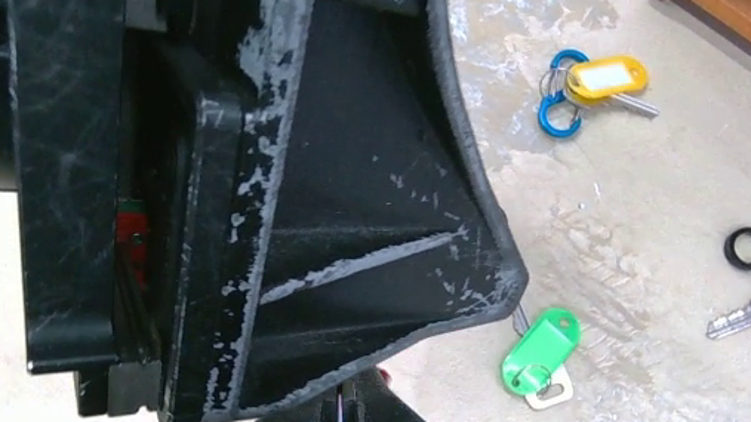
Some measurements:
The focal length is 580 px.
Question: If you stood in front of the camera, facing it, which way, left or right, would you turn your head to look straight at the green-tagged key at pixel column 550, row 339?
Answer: left

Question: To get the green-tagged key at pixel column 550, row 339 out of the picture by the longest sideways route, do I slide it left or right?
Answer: left

